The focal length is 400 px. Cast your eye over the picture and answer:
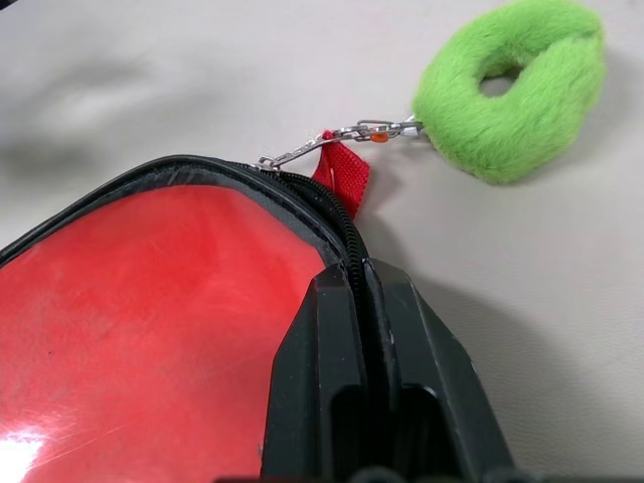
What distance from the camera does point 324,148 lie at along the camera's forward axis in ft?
0.450

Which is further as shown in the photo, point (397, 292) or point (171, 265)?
point (171, 265)

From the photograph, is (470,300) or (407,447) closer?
(407,447)

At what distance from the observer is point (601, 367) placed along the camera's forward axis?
9.0 cm

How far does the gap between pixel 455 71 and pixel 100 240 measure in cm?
13.2

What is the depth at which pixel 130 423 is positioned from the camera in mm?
108

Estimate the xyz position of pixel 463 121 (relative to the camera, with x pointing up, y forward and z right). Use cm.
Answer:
(3.5, 11.5, 4.3)

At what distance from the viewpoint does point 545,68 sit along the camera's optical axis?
0.351 ft

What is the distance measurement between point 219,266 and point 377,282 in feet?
0.188

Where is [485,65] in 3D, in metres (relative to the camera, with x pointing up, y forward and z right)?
(0.054, 0.122, 0.052)

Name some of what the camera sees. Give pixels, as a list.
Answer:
- green plush ring (508, 85)

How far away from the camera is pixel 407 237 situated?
12.0cm

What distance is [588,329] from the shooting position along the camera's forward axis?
0.311ft

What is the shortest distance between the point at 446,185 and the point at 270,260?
61mm

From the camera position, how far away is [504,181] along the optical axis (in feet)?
0.390

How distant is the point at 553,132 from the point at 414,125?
0.043 m

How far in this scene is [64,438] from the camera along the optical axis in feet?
0.371

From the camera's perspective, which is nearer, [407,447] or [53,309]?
[407,447]
